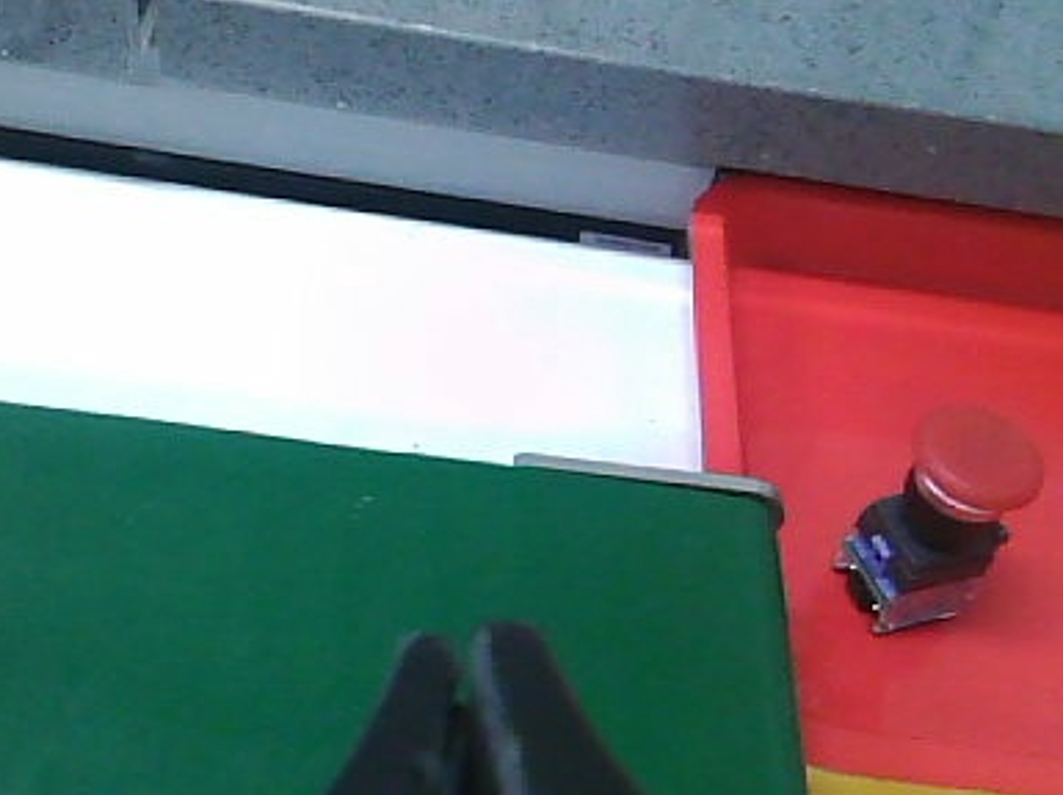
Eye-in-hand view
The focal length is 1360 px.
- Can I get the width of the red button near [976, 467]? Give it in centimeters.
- approximately 3.6 centimeters
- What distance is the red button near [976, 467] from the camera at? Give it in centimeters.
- approximately 39.7 centimeters
